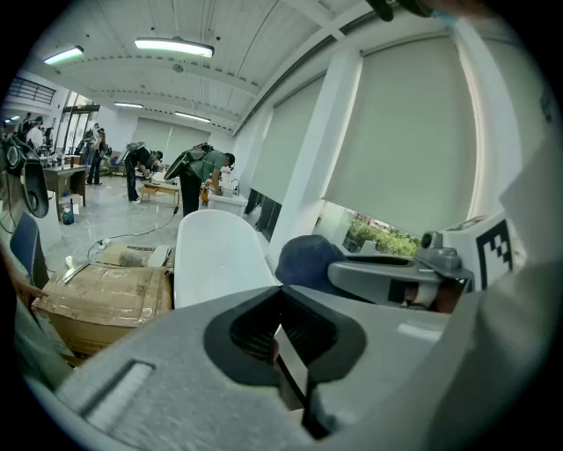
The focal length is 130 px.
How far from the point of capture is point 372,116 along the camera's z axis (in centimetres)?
59.9

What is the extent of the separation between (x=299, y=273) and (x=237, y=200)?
5.502ft

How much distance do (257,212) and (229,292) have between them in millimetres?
1284

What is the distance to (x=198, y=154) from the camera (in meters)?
1.424

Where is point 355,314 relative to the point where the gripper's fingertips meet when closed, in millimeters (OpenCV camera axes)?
(33, -3, -50)

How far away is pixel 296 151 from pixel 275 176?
0.392 metres

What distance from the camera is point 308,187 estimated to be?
2.716ft

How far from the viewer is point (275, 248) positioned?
102.9 centimetres

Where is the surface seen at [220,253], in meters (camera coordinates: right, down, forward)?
(-0.642, 0.314, 1.318)

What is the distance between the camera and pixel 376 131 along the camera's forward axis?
0.586m

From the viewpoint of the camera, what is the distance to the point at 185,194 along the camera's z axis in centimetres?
154.8

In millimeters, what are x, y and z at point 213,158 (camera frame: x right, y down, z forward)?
(-867, -829, 1500)

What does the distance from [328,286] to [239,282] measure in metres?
1.286

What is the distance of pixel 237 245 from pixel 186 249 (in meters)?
0.501

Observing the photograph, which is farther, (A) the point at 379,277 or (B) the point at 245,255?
(B) the point at 245,255

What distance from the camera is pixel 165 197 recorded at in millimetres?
2908

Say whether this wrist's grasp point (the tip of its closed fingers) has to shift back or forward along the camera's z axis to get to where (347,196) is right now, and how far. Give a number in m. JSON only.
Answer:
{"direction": "forward", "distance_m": 0.630}

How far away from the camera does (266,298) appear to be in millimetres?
86

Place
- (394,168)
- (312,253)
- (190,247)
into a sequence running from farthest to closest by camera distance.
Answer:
(190,247) → (394,168) → (312,253)

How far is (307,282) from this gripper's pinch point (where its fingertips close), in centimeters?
3.9

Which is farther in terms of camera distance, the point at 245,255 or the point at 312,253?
the point at 245,255

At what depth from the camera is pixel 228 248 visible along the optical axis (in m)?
1.345

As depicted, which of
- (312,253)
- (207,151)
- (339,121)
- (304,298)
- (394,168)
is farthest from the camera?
(207,151)

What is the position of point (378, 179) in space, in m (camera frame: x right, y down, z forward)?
(0.512, -0.233, 0.587)

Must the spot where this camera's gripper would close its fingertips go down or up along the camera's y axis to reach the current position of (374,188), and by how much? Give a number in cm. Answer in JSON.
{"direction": "up", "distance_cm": 24.2}

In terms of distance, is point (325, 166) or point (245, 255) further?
point (245, 255)

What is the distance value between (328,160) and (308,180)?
206 mm
